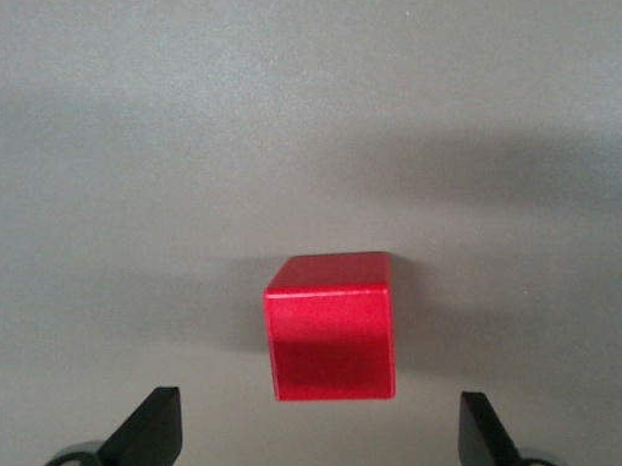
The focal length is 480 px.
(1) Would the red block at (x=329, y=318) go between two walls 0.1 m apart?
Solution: yes
